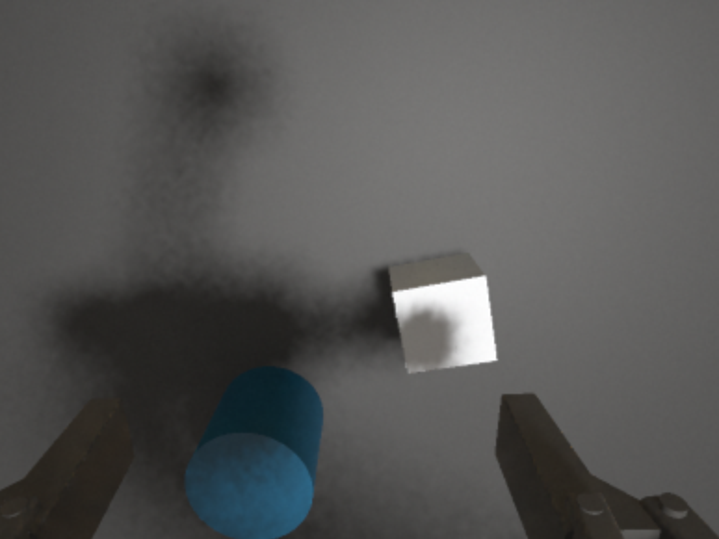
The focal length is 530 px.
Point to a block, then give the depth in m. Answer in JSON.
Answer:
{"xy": [443, 313], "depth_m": 0.208}

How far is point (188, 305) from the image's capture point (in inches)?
9.70

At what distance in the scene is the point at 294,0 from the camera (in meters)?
0.21

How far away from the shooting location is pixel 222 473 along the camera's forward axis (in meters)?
0.21

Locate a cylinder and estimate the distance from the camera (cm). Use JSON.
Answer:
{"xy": [259, 456], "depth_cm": 20.4}

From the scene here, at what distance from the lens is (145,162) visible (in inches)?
8.97
